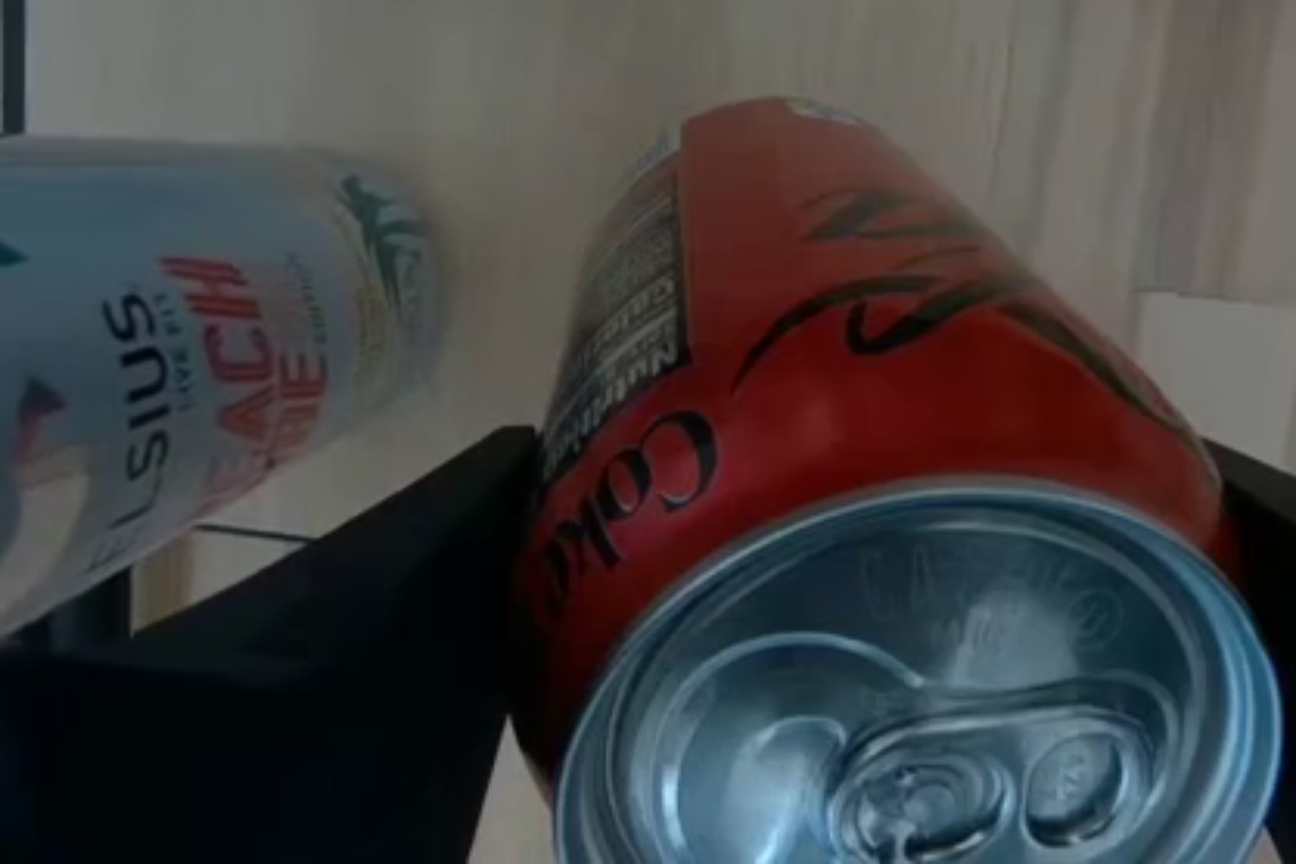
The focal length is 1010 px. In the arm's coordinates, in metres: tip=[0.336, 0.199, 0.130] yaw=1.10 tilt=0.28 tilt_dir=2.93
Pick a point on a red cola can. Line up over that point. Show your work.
Red cola can: pixel (893, 651)
Where the gripper would land: (880, 490)
Error right in the picture: about 0.000 m
Error up in the picture: about -0.003 m
Picture right, in the arm's axes = (cos(yaw), sin(yaw)) = (cos(1.10), sin(1.10)) = (0.454, 0.891)
Picture up, in the arm's axes = (-sin(yaw), cos(yaw)) = (-0.891, 0.454)
Move = error right * picture right + error up * picture up = 0.000 * (0.454, 0.891) + (-0.003) * (-0.891, 0.454) = (0.003, -0.001) m
Target = tip + move = (0.336, 0.199) + (0.003, -0.001) = (0.339, 0.198) m
Length of the move = sqrt(0.003^2 + (-0.001)^2) = 0.003 m
Already lined up (within 0.02 m)? 0.003 < 0.02, so yes
